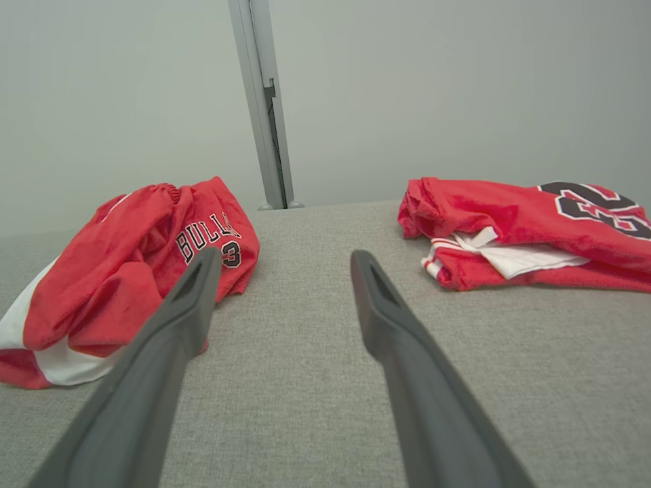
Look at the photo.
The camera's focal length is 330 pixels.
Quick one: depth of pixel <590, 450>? 17.3 centimeters
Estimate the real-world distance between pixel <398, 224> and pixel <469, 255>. 10.4 centimeters
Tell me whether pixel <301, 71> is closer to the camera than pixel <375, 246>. No
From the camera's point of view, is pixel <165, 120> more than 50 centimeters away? Yes
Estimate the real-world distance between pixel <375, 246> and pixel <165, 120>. 55.0 centimeters
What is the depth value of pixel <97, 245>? 20.7 centimeters
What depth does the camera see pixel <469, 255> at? 29.0 centimeters
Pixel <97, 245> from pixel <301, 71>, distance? 52.2 centimeters
